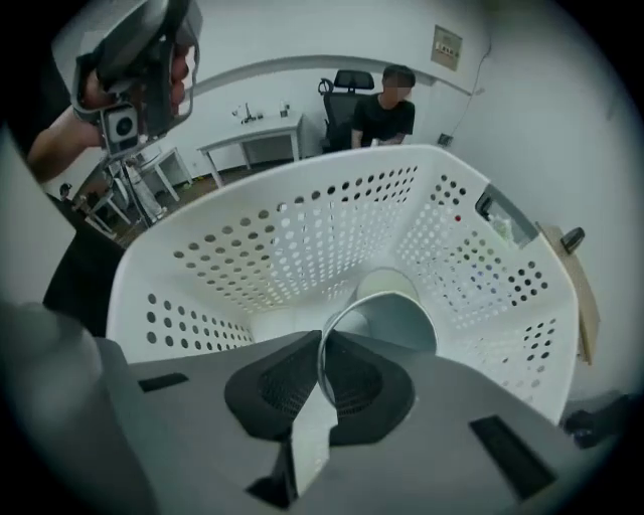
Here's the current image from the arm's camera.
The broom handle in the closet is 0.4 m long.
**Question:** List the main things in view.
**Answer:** Gripper, white basket, pale cup-like cylinder, table, chair, person, handheld device.

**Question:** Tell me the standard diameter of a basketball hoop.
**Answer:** A standard basketball hoop is about 46 cm (18 inches) in diameter.

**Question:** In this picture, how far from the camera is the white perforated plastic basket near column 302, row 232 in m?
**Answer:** Approximately 0.160 meters

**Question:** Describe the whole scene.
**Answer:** A gripper reaches into a large container with many holes, where its jaws are at a pale cup-like cylinder. Behind it is a room with pale walls, a white table and a person in a dark shirt by a black chair. At the upper left, a hand holds another handheld device.

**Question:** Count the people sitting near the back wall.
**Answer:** There is one person sitting near the back wall.

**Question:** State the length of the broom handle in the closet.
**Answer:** The broom handle is 0.4 m long.

